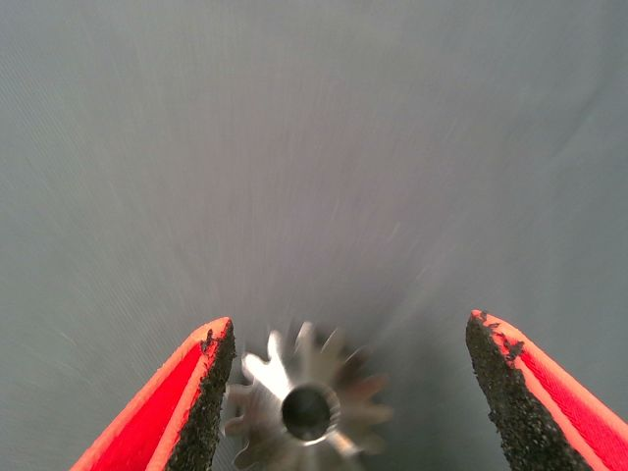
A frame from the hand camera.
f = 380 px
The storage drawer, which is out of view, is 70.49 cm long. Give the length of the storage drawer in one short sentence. The storage drawer is 70.49 cm long.
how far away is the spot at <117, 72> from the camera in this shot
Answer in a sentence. From the viewpoint of this photo, the spot at <117, 72> is 15.2 cm away.
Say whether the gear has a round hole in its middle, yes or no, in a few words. Yes, it has one.
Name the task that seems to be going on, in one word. Grasping
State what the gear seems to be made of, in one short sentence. The gear seems to be made of metal.
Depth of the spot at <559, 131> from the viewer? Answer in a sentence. From where the picture was taken, the spot at <559, 131> is about 18.0 cm away.
